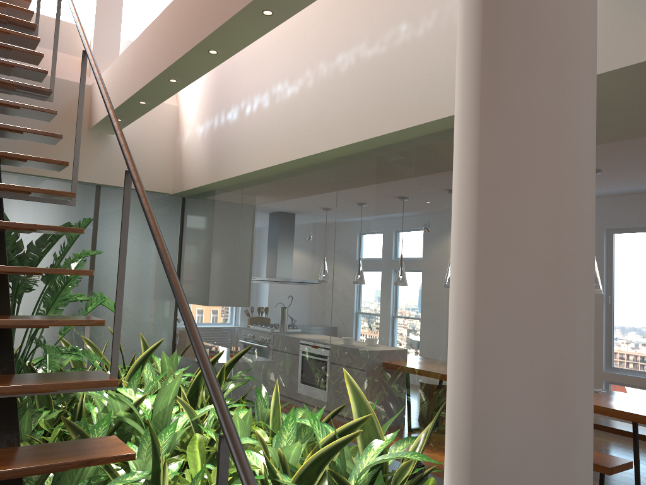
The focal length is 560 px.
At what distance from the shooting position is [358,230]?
3.13m

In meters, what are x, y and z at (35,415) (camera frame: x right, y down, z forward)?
(-1.54, 0.92, 2.99)

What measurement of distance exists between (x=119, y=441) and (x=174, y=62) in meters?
2.20

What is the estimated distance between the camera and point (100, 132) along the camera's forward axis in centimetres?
476

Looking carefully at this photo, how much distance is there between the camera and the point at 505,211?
122cm

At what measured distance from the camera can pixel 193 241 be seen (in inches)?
196

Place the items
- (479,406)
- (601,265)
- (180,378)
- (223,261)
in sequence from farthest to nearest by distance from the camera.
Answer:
(601,265)
(223,261)
(180,378)
(479,406)

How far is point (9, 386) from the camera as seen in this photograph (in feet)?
5.05

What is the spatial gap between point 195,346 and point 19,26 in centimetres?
352

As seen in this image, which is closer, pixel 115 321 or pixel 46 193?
pixel 115 321

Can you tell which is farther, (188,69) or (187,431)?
(188,69)

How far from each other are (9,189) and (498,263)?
6.47 feet

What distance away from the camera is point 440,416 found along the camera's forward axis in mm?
2548

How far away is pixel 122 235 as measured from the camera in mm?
1823

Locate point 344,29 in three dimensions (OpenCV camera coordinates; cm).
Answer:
(12, -119, 315)

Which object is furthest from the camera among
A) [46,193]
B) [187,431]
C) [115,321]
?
[187,431]

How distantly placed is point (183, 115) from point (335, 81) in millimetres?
2313

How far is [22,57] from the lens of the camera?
3466 mm

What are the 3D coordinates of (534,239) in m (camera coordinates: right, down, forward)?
(0.45, -0.01, 1.20)

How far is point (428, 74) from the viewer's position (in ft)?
8.49

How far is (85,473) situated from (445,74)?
2225 millimetres

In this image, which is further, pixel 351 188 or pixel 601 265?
pixel 601 265

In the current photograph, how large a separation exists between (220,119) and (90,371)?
2.92 metres
